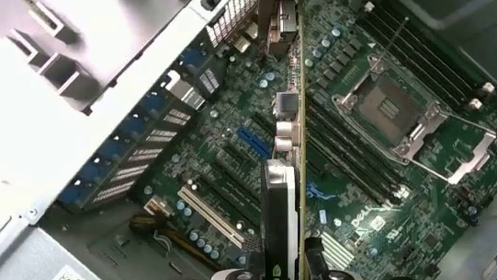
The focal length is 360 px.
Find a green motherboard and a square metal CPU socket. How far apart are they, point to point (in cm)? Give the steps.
Green motherboard: pixel (387, 217), depth ≈ 36.8 cm
Square metal CPU socket: pixel (387, 106), depth ≈ 36.9 cm
Gap in the image plane ≈ 11.3 cm
Depth gap = 36.9 - 36.8 = 0.1 cm
Total distance = sqrt(gap in the image plane^2 + depth gap^2) = sqrt(11.3^2 + 0.1^2) = 11.3 cm
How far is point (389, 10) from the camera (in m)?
0.37
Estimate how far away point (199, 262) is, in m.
0.35
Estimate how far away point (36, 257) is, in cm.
21.3
